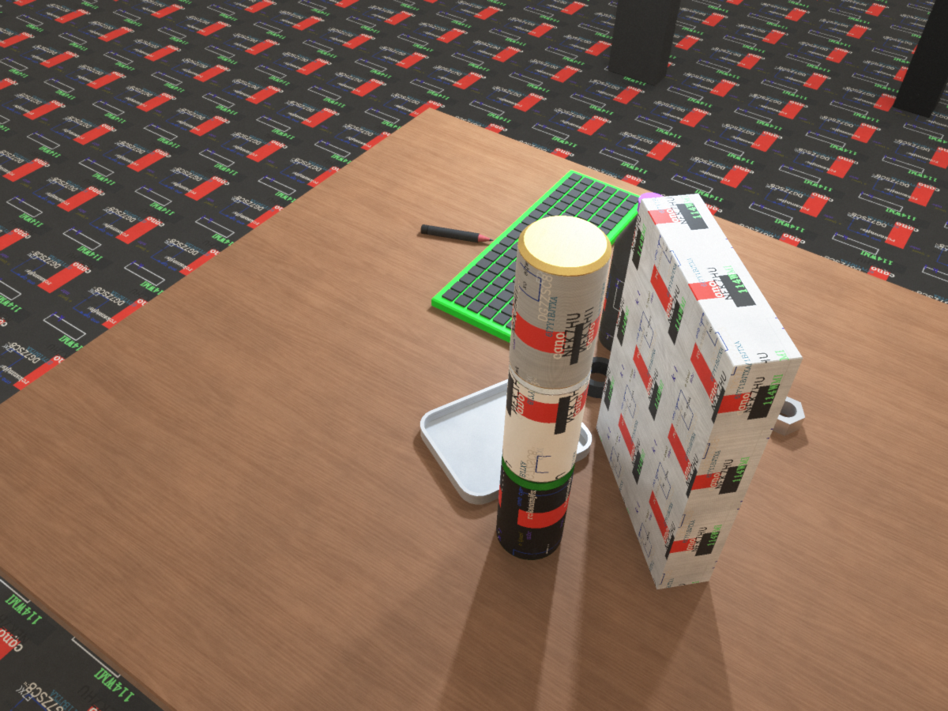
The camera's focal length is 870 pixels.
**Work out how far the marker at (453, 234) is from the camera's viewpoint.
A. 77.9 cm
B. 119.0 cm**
B. 119.0 cm

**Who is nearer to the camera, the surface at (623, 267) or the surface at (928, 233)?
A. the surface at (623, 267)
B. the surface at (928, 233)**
A. the surface at (623, 267)

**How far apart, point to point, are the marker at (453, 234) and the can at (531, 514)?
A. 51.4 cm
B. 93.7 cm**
A. 51.4 cm

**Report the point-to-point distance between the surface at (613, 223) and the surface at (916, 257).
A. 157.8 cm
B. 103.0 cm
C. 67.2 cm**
A. 157.8 cm

